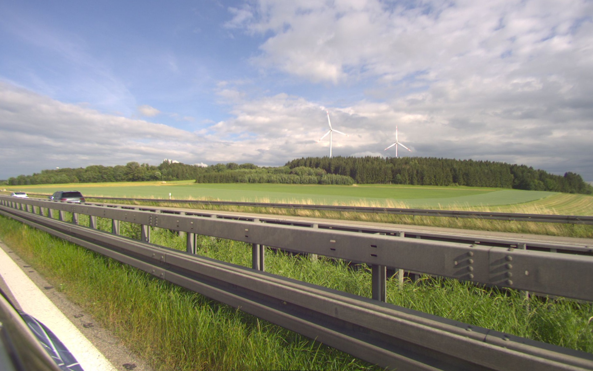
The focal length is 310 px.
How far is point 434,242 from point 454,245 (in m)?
0.65

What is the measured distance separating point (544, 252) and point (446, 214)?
6.48 metres

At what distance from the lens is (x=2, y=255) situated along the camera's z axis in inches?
275

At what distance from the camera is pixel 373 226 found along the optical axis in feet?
45.4

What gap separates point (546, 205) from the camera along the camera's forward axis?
1269 cm

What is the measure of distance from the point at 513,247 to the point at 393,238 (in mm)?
3327

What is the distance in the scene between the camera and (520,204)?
13029mm

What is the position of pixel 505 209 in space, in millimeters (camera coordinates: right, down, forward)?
(9875, 1112, 14231)

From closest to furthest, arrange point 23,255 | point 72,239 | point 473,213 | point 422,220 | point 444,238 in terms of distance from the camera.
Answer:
point 72,239
point 23,255
point 444,238
point 473,213
point 422,220

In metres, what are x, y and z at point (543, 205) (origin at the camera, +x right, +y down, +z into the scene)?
(10.45, 0.85, 12.81)

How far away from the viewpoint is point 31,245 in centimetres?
688

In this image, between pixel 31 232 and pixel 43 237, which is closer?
pixel 43 237

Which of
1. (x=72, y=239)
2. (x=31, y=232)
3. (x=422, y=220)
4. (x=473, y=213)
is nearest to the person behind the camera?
(x=72, y=239)

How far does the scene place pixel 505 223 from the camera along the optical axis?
12.8 meters

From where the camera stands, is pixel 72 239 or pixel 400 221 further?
pixel 400 221

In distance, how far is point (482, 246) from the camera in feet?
28.9

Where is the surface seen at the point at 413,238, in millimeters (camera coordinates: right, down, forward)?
(4101, 1786, 10408)

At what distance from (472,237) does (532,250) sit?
2.40m

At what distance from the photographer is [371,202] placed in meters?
17.2

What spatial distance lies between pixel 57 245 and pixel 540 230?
50.8 ft

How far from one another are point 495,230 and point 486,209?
105 centimetres

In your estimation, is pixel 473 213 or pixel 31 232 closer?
pixel 31 232

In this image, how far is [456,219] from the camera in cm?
1447
